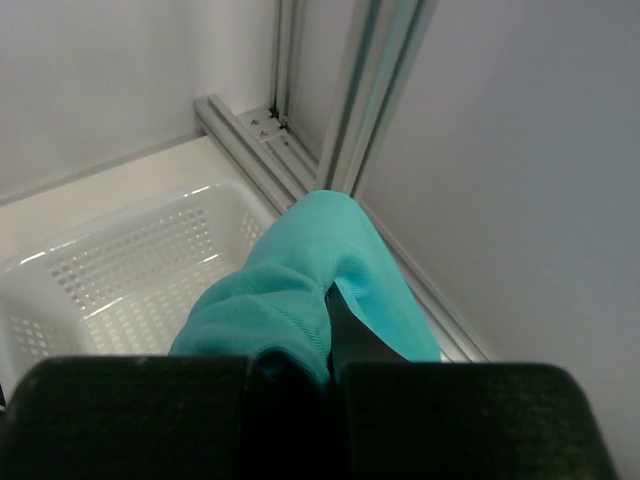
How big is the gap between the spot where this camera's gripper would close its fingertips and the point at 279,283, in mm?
47

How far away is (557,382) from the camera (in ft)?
0.112

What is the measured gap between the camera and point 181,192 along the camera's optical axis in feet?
1.423

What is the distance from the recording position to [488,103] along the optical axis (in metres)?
0.369

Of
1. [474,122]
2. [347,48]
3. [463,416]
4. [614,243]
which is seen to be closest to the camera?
[463,416]

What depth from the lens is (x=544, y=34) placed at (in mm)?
301

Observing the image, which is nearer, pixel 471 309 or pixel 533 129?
pixel 533 129

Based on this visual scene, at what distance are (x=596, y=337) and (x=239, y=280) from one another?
0.414 meters

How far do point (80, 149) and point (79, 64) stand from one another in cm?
12.4

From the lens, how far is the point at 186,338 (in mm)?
93

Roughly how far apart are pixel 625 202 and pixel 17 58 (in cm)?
59.5

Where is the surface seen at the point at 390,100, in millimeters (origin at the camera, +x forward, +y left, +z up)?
(303, -51, 111)

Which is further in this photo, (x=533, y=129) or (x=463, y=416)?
(x=533, y=129)

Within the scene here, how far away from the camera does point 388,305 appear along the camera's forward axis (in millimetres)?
142

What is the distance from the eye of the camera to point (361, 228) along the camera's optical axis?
15.0cm

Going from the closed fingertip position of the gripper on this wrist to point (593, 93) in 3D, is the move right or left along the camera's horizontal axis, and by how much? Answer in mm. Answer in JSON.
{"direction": "right", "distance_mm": 205}

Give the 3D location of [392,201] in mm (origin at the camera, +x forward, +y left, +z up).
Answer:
(560, -97, 60)

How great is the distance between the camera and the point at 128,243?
425 millimetres

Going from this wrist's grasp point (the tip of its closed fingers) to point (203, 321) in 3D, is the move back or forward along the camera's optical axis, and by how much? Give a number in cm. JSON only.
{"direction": "back", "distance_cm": 5.6}

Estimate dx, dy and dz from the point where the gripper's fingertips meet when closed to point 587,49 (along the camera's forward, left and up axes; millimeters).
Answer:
(134, -194, 159)

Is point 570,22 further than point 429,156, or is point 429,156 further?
point 429,156

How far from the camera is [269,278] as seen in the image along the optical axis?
0.105 m

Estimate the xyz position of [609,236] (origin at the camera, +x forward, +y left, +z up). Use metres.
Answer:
(0.332, -0.245, 0.006)

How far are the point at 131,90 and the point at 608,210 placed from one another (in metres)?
0.555

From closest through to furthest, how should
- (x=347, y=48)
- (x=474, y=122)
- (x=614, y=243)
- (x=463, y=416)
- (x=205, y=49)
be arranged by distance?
(x=463, y=416), (x=347, y=48), (x=614, y=243), (x=474, y=122), (x=205, y=49)

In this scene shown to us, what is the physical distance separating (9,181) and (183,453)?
0.624m

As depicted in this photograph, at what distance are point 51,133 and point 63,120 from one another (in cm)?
2.3
